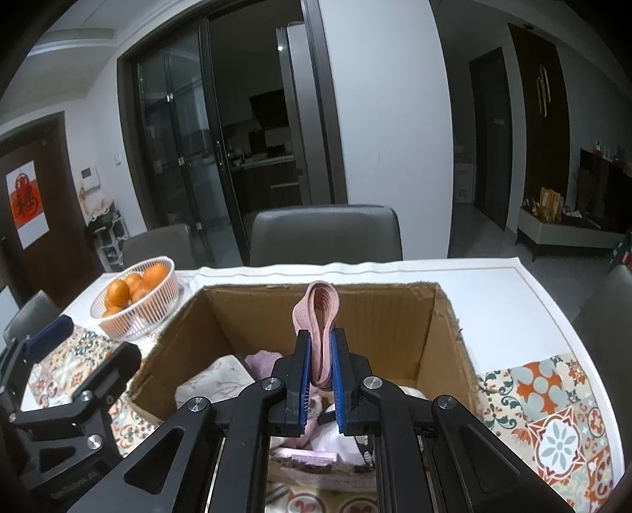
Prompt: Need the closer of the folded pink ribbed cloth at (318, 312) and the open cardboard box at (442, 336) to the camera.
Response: The folded pink ribbed cloth.

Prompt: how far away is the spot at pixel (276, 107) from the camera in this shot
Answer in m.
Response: Roughly 2.780 m.

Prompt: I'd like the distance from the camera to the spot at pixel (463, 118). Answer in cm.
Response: Roughly 237.9 cm.

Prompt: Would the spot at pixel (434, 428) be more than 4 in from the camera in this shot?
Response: Nope.

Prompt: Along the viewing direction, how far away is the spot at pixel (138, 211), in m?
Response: Roughly 1.504 m.

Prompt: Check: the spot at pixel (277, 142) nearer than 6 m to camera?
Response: Yep.

